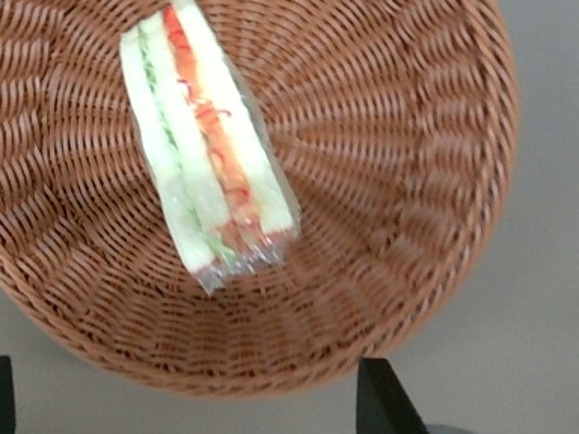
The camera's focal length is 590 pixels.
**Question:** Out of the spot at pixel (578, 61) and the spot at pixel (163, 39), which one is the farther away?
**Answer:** the spot at pixel (578, 61)

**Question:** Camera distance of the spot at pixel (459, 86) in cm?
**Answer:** 31.0 cm

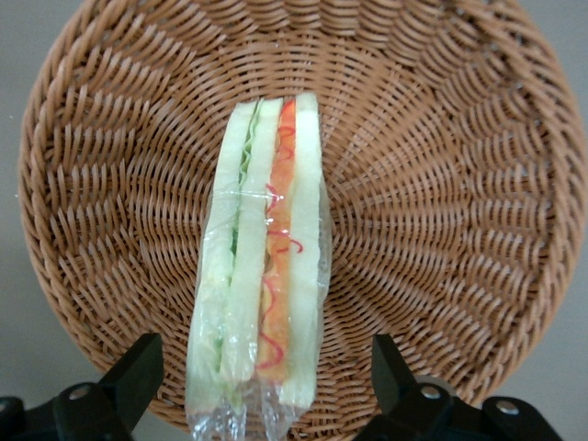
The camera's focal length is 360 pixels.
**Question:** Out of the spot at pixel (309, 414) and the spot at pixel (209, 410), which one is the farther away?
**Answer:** the spot at pixel (309, 414)

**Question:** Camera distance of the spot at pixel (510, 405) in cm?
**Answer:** 9.5 cm

